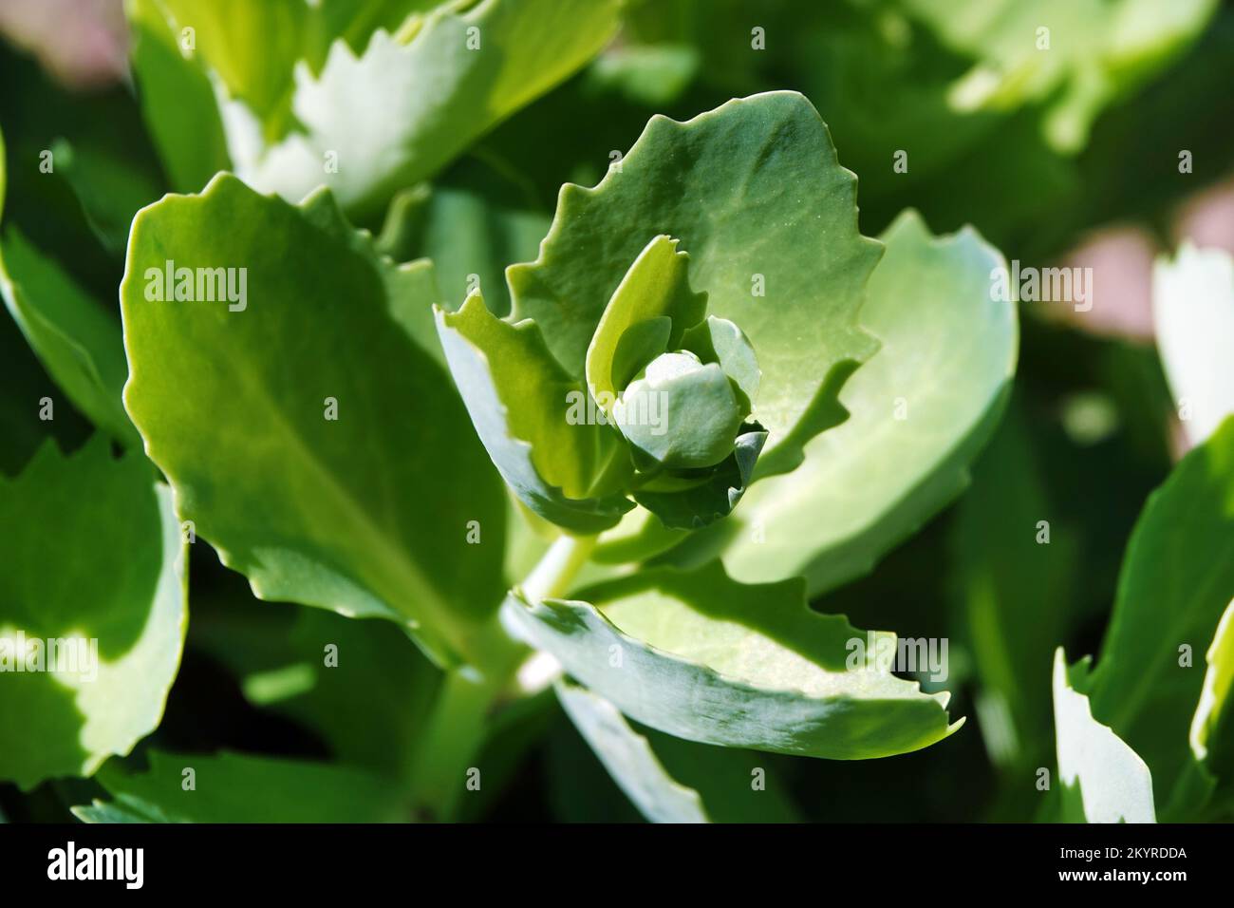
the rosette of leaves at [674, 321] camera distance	0.200 m
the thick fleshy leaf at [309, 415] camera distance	0.217 m
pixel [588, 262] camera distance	0.201 m
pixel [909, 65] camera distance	0.314 m
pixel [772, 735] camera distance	0.191 m
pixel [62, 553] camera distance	0.225 m
